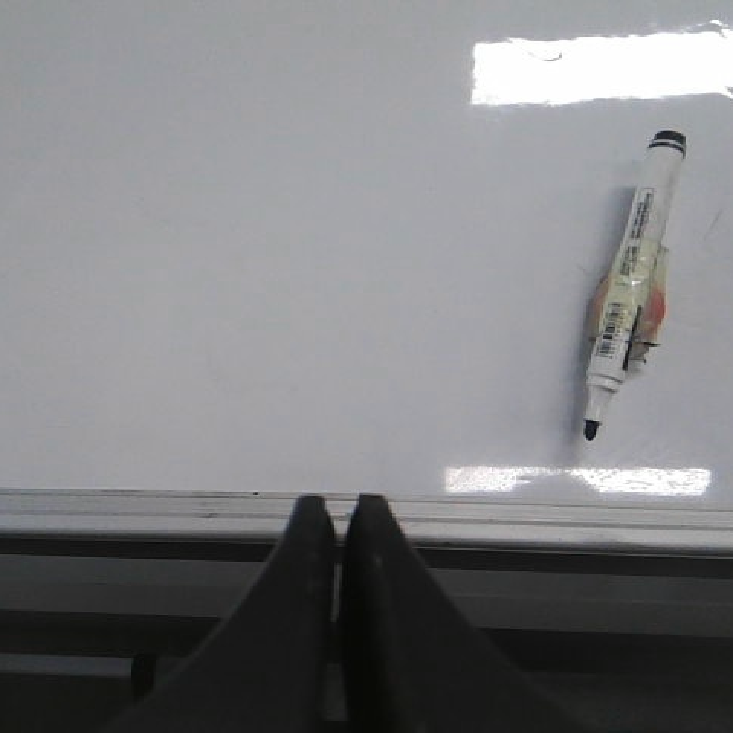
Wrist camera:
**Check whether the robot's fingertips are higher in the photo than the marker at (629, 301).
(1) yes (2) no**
(2)

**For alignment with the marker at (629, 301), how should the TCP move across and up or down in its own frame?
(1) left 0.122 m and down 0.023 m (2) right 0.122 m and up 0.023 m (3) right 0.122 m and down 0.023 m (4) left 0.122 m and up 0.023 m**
(3)

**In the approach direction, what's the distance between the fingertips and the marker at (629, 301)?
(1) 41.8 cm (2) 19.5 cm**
(2)

